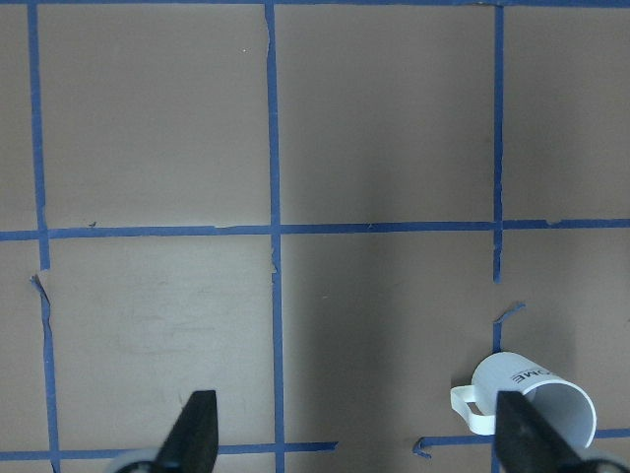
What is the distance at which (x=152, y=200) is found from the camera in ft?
1.554

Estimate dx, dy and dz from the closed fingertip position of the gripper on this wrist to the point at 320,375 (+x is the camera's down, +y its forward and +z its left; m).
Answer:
(0.091, 0.332, 0.009)

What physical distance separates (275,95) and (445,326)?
306 millimetres

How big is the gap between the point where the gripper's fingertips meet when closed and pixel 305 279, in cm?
32.7

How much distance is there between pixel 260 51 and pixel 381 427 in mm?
419

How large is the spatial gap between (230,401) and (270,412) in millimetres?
44

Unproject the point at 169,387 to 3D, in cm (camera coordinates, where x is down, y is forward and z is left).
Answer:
(15.9, 48.5, 15.7)

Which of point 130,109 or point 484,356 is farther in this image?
point 484,356

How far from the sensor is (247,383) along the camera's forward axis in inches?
19.26

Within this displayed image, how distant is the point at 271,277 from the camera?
19.06 inches

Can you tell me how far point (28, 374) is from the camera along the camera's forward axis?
1.567 feet

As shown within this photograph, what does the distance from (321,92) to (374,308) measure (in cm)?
23.6

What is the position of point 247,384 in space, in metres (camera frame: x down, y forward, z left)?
(0.157, 0.489, 0.075)

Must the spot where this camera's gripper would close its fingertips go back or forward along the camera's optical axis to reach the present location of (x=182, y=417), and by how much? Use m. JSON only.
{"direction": "back", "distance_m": 0.034}

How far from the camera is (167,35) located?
465 millimetres

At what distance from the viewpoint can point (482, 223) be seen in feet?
1.612

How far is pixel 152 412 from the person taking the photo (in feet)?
1.595

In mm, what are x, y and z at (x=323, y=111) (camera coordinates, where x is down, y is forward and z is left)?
(-132, 477, -6)

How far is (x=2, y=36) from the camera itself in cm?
45.7

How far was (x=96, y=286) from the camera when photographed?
47.6 centimetres

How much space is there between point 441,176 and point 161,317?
33.1 centimetres

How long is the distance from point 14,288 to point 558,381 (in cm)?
53.8

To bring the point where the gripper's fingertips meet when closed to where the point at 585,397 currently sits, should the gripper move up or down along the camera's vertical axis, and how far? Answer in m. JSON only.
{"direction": "down", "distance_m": 0.085}
